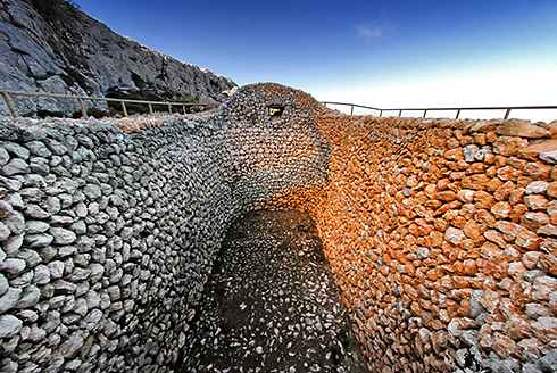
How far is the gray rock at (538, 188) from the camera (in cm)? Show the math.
Edges: (525, 187), (548, 186)
Real size: about 32.3 cm
Size in pixels = sqrt((548 - 525)^2 + (187 - 186)^2) = 23 px
Focal length: about 180 px
Depth = focal length * real size / size in pixels = 180 * 32.3 / 23 = 252.8 cm
